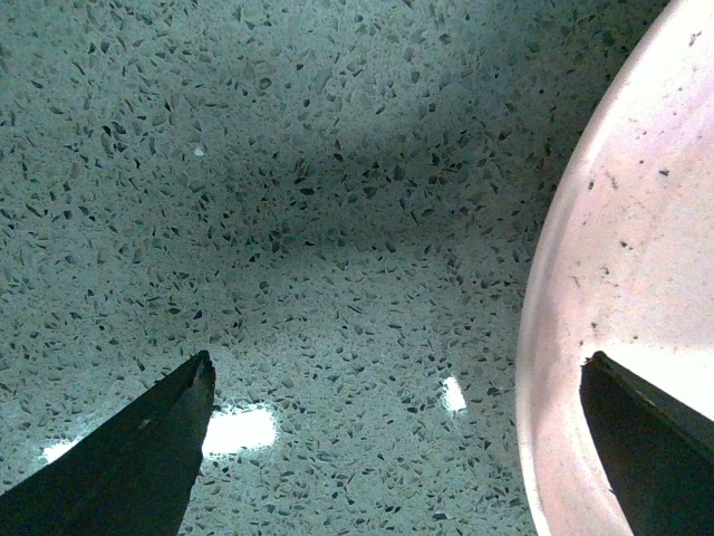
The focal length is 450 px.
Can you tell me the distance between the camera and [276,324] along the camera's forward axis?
115 millimetres

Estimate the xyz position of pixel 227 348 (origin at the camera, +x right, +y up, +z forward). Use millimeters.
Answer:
(-34, -19, 116)

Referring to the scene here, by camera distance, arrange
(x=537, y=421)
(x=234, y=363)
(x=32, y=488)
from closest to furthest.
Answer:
(x=32, y=488)
(x=537, y=421)
(x=234, y=363)

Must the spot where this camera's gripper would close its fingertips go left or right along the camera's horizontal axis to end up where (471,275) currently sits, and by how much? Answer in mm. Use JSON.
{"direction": "right", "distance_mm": 20}

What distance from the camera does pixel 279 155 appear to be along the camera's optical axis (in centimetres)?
10.7

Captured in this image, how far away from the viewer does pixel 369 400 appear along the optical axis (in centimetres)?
12.0

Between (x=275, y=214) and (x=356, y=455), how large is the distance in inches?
2.71

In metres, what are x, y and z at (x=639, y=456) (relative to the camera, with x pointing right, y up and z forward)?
(0.053, -0.034, 0.082)

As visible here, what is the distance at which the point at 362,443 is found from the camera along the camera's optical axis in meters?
0.122

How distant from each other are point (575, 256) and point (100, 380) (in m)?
0.125

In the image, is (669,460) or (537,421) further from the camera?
(537,421)

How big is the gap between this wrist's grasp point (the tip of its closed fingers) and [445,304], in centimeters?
2.4

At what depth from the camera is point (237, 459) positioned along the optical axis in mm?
123

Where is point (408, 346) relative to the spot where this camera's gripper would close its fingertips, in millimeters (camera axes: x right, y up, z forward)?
(5, 2, 15)

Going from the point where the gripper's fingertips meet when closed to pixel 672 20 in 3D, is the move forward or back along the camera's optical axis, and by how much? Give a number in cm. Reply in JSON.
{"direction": "back", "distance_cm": 2.2}

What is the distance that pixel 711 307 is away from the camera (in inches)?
4.47

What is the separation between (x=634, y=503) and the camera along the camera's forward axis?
0.084m

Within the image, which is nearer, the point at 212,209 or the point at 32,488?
the point at 32,488

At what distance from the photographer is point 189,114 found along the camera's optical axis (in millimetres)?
104

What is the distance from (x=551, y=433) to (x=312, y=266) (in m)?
0.072

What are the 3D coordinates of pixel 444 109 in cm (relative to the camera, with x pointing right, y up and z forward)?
(2.1, 3.9, 10.5)

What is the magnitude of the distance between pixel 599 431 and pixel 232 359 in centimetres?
8.8

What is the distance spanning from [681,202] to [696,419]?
56 mm

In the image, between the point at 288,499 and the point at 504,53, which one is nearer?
the point at 504,53

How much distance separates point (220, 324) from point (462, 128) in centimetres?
7.8

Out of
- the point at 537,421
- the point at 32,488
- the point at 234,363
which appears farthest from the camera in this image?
the point at 234,363

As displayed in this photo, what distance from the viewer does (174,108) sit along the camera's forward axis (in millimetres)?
104
